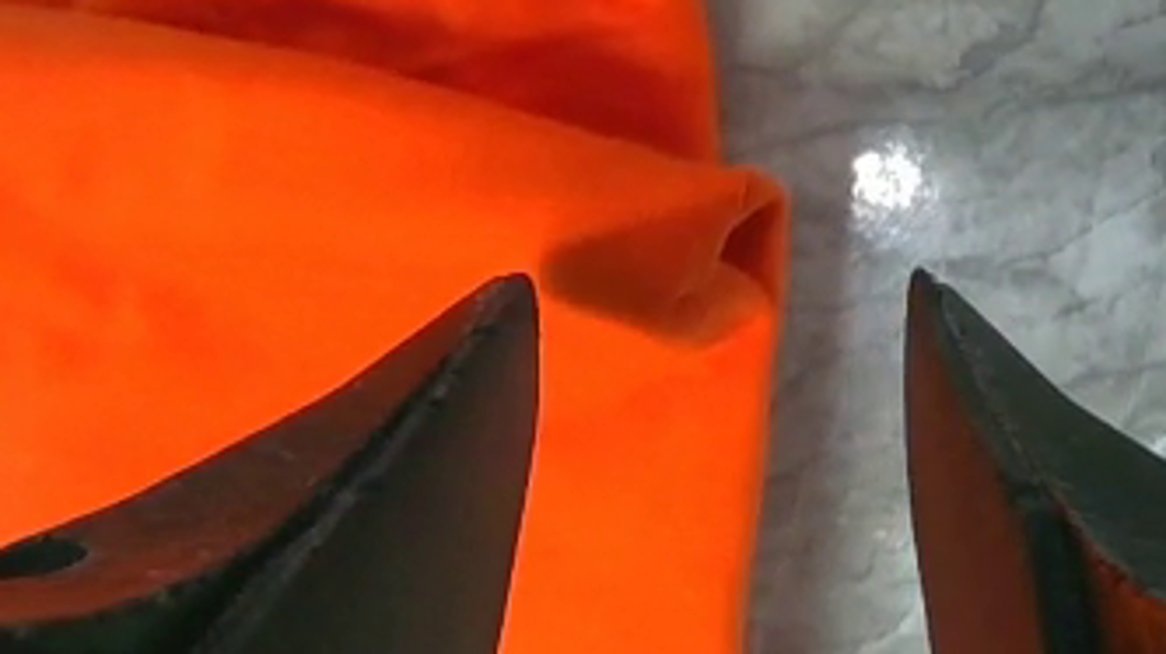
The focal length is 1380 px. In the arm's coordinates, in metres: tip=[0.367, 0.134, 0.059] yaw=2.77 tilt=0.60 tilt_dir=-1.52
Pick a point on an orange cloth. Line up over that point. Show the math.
Orange cloth: pixel (40, 169)
Going straight down, the gripper lands at: (772, 235)
Gap right in the picture ≈ -0.095 m
Gap up in the picture ≈ 0.005 m
Picture right, in the arm's axes = (cos(yaw), sin(yaw)) = (cos(2.77), sin(2.77)) = (-0.932, 0.363)
Picture up, in the arm's axes = (-sin(yaw), cos(yaw)) = (-0.363, -0.932)
Move = gap right * picture right + gap up * picture up = -0.095 * (-0.932, 0.363) + 0.005 * (-0.363, -0.932) = (0.087, -0.039) m
Goal = tip + move = (0.367, 0.134) + (0.087, -0.039) = (0.454, 0.095) m
Distance to move = sqrt(0.087^2 + (-0.039)^2) = 0.095 m
Already lined up (within 0.02 m)? 0.095 >= 0.02, so no
